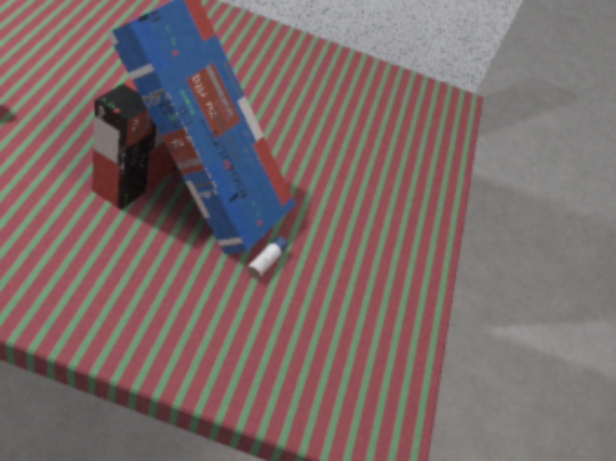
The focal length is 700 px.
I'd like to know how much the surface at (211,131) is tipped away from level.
around 46 deg
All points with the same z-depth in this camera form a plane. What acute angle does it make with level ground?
around 47 deg
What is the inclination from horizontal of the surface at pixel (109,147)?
around 90 deg
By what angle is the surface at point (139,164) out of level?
around 90 deg
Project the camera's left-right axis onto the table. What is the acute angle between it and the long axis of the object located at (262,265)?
around 60 deg
